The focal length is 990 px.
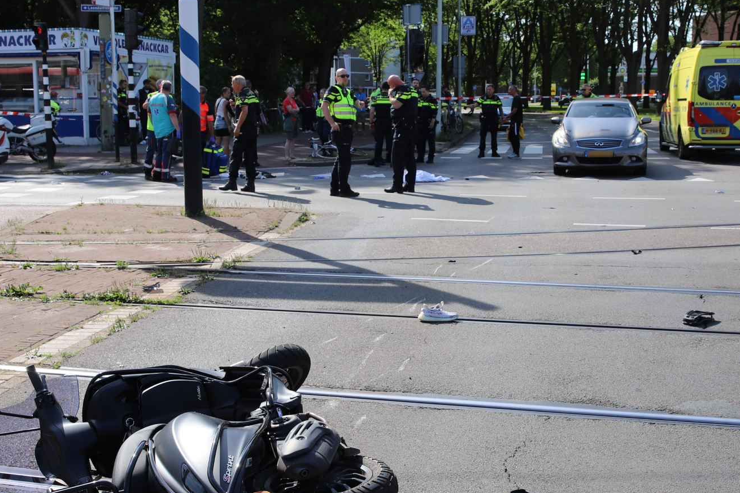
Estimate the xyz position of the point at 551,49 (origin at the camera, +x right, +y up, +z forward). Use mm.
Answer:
(11983, 13042, 65076)

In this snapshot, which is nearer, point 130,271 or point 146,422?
point 146,422

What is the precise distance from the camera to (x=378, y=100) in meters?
18.7

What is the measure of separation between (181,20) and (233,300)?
4.76m

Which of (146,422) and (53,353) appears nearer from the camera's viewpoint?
(146,422)

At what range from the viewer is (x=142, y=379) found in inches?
146

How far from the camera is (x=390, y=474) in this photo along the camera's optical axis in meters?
3.32

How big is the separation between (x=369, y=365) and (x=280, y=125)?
33.4 m

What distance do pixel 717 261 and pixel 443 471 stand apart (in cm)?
607

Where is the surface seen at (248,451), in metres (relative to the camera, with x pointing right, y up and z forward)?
(-0.38, -0.64, 3.10)

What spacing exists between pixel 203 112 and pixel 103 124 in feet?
30.9

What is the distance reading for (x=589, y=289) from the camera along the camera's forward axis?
8287mm

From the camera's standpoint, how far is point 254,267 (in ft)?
30.8

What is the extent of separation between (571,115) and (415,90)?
3242 mm

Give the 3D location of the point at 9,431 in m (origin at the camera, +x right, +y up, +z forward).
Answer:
(-1.48, -0.76, 4.15)

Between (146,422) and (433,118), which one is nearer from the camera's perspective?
(146,422)

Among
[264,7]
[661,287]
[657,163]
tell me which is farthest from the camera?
[264,7]

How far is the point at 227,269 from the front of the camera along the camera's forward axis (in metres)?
9.24

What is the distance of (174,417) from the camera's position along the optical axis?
11.4 feet

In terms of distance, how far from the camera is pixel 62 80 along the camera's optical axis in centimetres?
2820

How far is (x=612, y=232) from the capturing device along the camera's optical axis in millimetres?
11439

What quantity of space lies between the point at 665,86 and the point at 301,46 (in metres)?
16.0

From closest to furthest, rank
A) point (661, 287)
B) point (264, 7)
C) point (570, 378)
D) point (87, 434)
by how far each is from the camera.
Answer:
point (87, 434)
point (570, 378)
point (661, 287)
point (264, 7)
